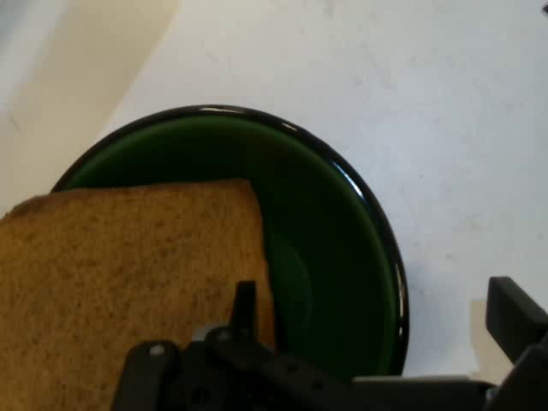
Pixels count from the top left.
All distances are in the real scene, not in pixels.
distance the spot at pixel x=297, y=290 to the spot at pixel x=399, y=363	58 millimeters
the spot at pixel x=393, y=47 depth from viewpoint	244 millimeters
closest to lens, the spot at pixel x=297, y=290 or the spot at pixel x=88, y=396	the spot at pixel x=88, y=396
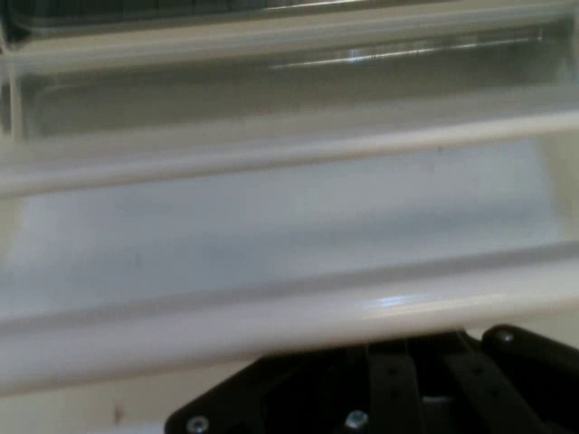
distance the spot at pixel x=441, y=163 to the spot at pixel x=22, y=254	273 millimeters
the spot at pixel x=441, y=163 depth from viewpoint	366 millimeters
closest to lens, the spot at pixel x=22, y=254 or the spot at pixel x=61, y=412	the spot at pixel x=61, y=412
